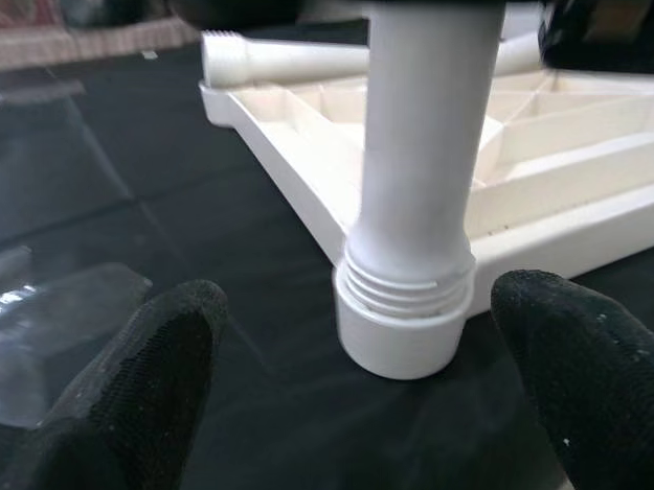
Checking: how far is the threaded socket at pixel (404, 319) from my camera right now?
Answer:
The camera is 16.0 cm from the threaded socket at pixel (404, 319).
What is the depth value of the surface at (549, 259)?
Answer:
Estimated at 19.9 cm.
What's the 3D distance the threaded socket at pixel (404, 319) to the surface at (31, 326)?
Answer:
Around 18.0 cm, point to point.
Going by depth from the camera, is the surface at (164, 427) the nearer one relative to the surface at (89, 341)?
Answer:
yes
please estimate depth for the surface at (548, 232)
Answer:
Around 19.2 cm.
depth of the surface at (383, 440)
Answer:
The camera is 16.1 cm from the surface at (383, 440).
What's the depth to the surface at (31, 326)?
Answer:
20.9 cm.
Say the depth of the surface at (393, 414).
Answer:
It's roughly 16.9 cm from the lens.
